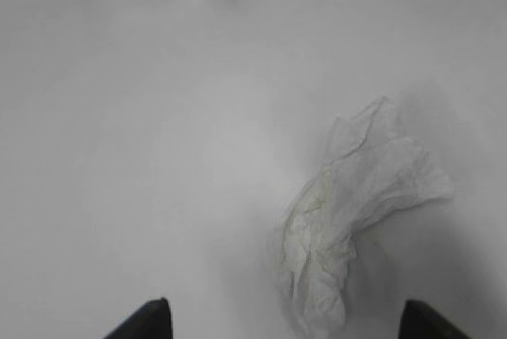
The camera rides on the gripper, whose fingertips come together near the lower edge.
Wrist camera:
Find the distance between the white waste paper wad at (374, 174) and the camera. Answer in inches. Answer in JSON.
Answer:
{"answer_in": 9}
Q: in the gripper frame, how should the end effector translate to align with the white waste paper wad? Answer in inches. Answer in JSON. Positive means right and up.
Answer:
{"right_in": 2, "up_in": 0}
